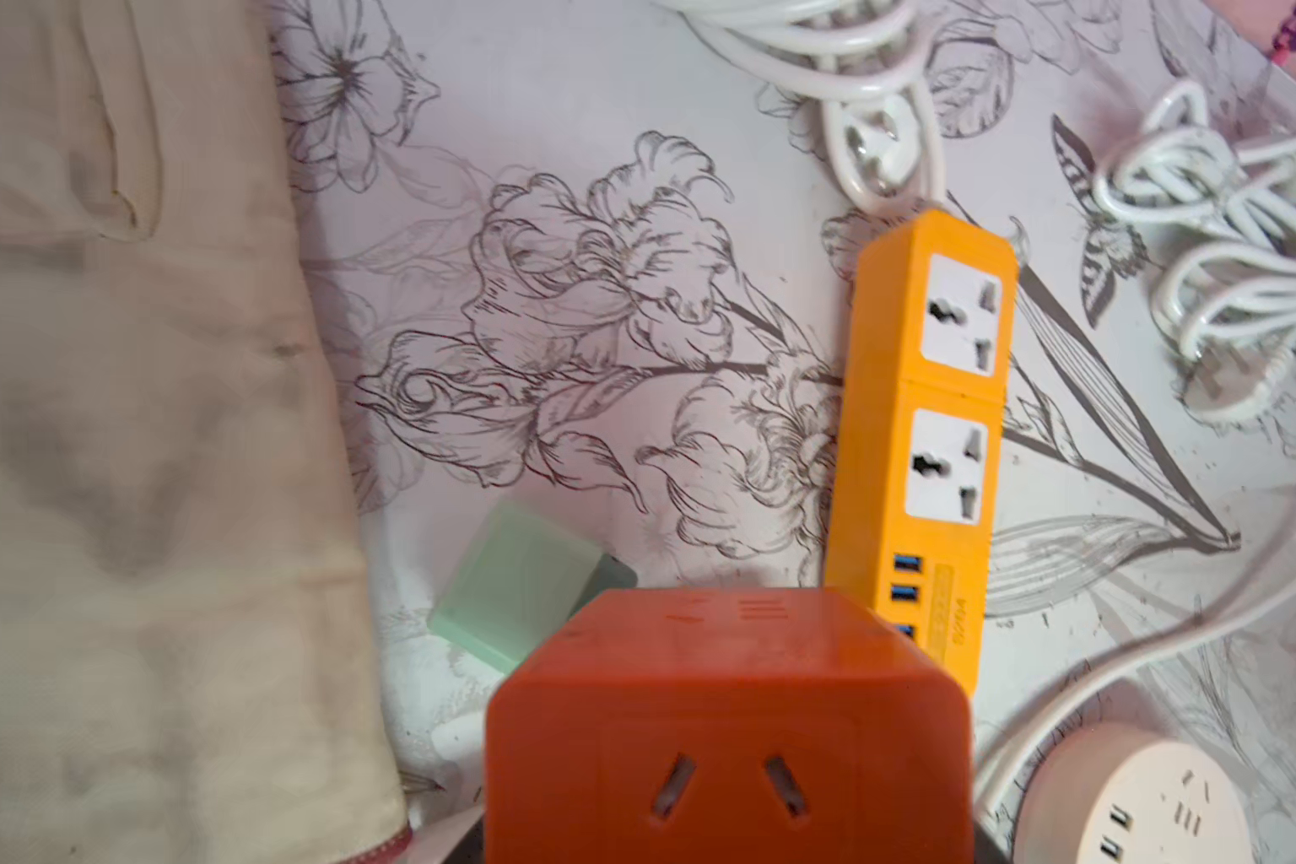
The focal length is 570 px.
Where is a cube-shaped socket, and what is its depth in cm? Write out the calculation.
Location: (730, 791)
Opposite edges: (486, 800), (969, 800)
Size in the image = 969 - 486 = 483 px
Real size ≈ 5.7 cm
Distance = focal length * real size / size in the image = 570 * 5.7 / 483 = 6.7 cm
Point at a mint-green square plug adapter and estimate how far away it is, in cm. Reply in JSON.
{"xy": [519, 584], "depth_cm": 17.2}
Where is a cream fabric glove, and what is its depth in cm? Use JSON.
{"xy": [122, 440], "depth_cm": 13.6}
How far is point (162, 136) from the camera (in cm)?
15.1
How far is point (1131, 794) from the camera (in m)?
0.229
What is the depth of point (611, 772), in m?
0.066
